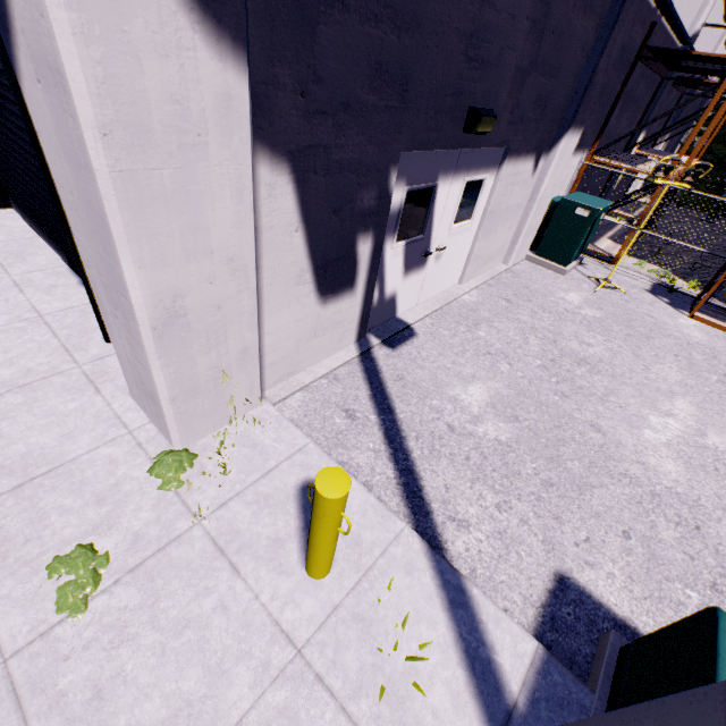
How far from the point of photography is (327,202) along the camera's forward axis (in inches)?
139

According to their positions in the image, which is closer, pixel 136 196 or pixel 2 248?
pixel 136 196

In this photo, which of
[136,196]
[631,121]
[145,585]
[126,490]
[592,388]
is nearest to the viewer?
[136,196]

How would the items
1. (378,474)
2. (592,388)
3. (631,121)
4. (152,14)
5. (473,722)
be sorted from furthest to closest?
(631,121) > (592,388) > (378,474) > (473,722) > (152,14)

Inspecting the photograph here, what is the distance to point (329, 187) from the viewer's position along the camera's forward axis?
3453 mm

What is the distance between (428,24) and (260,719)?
550 cm

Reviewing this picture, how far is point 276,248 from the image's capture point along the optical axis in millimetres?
3354

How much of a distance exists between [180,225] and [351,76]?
1.93m

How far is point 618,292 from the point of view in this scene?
860cm

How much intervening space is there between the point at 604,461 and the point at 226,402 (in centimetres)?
443

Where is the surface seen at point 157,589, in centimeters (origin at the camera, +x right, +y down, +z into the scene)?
(-147, 162, 260)

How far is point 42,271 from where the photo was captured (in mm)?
5406

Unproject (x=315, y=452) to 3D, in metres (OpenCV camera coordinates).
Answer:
(-0.48, 0.91, 3.70)

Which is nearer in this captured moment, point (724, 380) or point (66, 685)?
point (66, 685)

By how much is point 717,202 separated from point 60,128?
23.4 metres

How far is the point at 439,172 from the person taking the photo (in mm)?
4867

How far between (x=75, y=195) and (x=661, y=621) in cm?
554

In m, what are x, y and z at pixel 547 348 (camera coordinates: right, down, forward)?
(3.13, -0.24, 6.17)

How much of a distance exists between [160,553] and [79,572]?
489mm

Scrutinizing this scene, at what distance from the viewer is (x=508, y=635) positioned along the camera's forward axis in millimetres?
2709

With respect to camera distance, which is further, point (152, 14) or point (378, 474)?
point (378, 474)

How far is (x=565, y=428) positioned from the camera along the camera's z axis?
4738 mm

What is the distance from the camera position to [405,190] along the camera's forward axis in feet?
14.7
